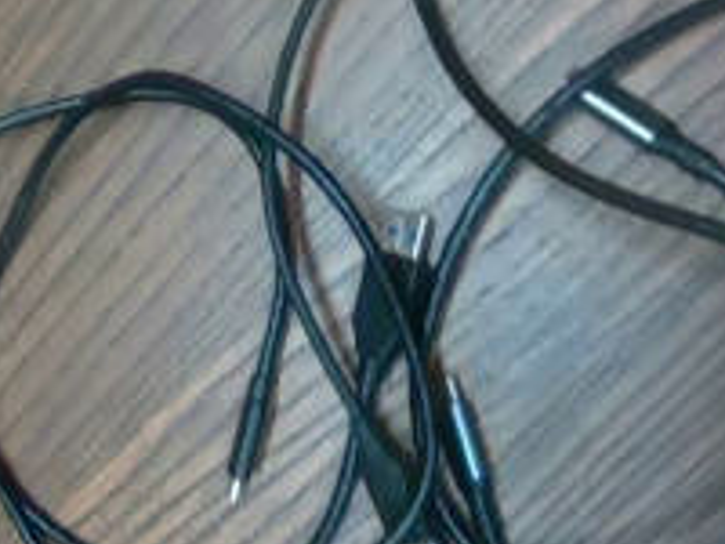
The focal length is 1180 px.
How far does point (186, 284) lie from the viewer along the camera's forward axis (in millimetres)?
344

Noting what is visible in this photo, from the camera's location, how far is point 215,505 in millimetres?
340

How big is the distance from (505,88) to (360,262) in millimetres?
61

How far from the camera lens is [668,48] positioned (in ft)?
1.058

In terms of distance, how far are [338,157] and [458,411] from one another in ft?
0.255

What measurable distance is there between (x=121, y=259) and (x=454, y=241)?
98mm

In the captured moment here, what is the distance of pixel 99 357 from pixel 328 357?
0.232ft

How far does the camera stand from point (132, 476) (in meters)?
0.345

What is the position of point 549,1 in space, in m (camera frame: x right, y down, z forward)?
(0.048, -0.072, 0.328)

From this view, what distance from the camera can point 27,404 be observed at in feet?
1.155

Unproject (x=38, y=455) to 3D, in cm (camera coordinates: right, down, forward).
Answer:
(-10.0, 5.6, 35.1)

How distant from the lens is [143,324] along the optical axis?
34.6 centimetres

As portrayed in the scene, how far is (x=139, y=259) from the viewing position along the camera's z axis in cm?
34.6

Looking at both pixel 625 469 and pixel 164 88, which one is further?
pixel 164 88

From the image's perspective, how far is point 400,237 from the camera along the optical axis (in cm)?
33.3

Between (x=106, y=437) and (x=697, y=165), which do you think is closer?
(x=697, y=165)
